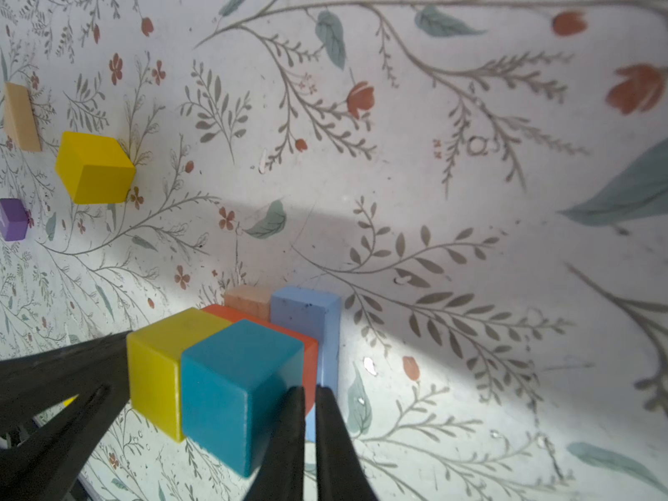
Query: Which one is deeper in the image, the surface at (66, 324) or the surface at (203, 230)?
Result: the surface at (66, 324)
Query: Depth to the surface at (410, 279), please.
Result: 11.3 cm
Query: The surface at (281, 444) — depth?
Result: 6.7 cm
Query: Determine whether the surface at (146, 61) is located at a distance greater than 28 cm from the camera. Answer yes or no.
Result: no
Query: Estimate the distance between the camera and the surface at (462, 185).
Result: 10.1 cm
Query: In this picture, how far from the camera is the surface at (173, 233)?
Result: 16.8 cm
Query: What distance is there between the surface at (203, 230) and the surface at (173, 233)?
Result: 2.7 cm
